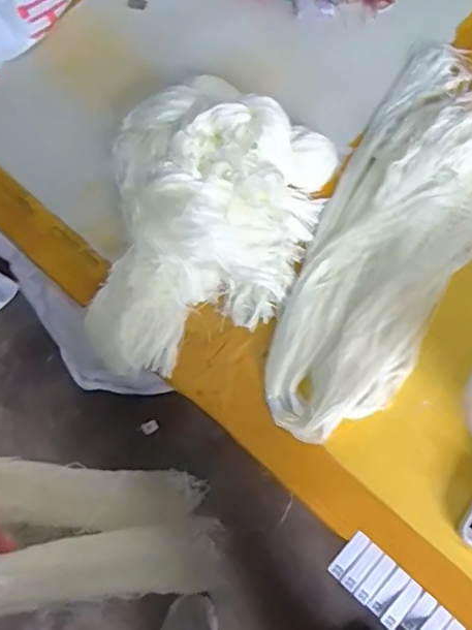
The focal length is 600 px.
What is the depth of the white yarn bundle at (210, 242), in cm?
66.5
